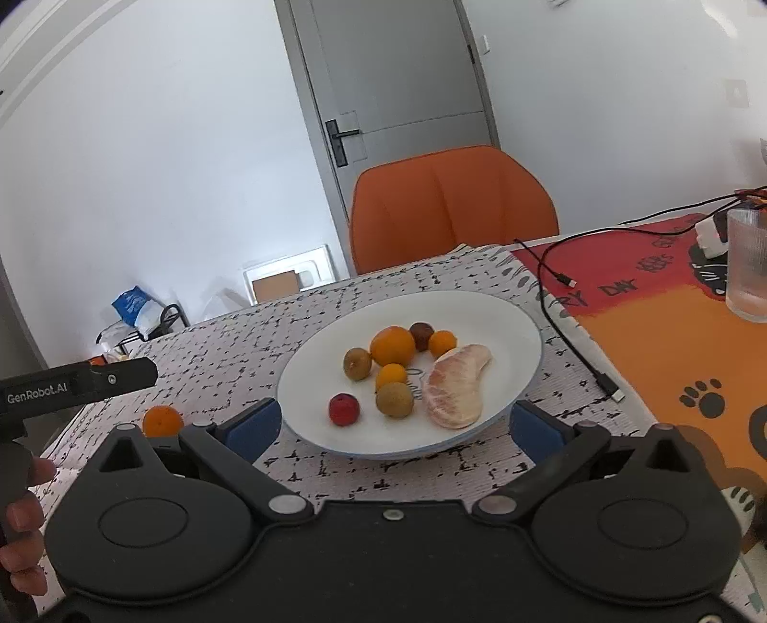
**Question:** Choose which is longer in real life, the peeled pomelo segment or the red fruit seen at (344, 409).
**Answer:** the peeled pomelo segment

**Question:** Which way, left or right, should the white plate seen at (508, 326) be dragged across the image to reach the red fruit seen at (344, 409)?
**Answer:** left

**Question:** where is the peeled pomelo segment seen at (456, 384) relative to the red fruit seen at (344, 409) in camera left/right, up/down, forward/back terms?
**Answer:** right by 8.1 cm / up by 2.0 cm / back by 0.4 cm

